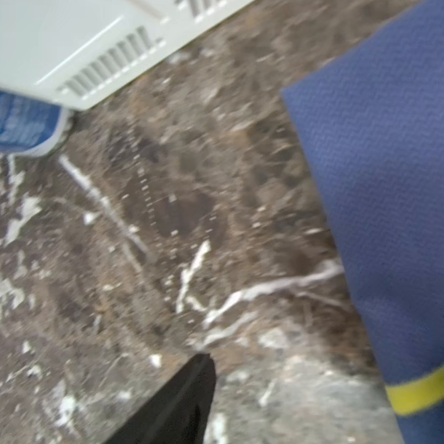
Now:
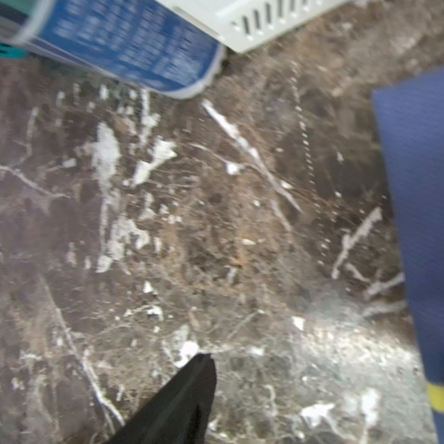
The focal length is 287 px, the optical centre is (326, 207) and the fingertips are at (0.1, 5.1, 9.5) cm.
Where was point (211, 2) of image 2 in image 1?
[23, 74]
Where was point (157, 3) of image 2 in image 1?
out of view
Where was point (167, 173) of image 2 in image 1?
[35, 229]
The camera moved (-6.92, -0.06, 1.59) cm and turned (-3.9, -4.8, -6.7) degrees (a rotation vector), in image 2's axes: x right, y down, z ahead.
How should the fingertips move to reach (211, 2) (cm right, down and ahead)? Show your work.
Match in image 1: (23, 74)
Lens distortion: small
Without the rotation = (23, 74) rotated by (3.9, 4.8, 6.7) degrees = (77, 29)
Parallax in x = 77 - 211 = -134 px
Pixels from centre = 77 - 326 = -249 px
Depth = (focal length * move right - pixels from centre * move ahead) / parallax = (287 * (-6.92) - (-249) * 1.59) / (-134) = (-1986.04 - (-395.91)) / (-134) = -1590.13 / (-134) = 11.9 cm
Right of the camera ~ -4.8 cm
Down from the camera ~ -7.9 cm
From the fingertips = (right, down, depth) - fingertips = (-4.8, -7.9, 11.9) - (0.1, 5.1, 9.5) = (-4.9, -13.0, 2.4) cm
Between the fingers? no
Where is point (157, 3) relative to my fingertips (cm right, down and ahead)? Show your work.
Match in image 1: out of view, so can't triangulate
Estimated depth ~ 11.7 cm
Right of the camera ~ -6.9 cm
Down from the camera ~ -7.8 cm
From the fingertips = (right, down, depth) - fingertips = (-6.9, -7.8, 11.7) - (0.1, 5.1, 9.5) = (-7.0, -12.9, 2.2) cm
Between the fingers? no
